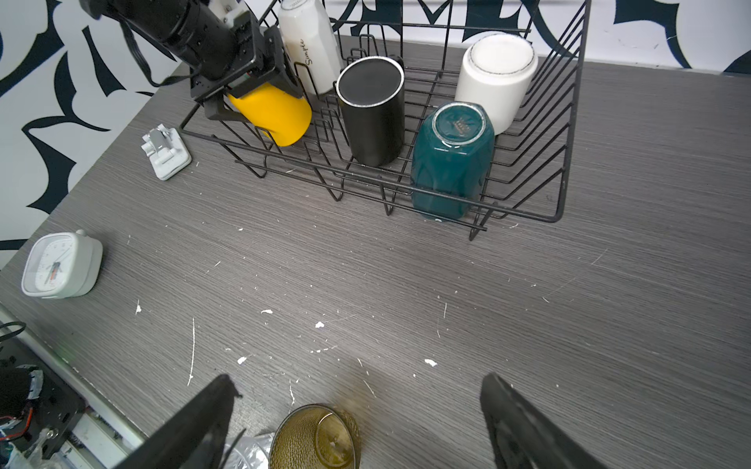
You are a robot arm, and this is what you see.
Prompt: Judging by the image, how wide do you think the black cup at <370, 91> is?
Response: About 7.5 centimetres, judging by the image.

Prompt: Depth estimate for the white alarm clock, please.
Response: I'd say 39.5 centimetres.

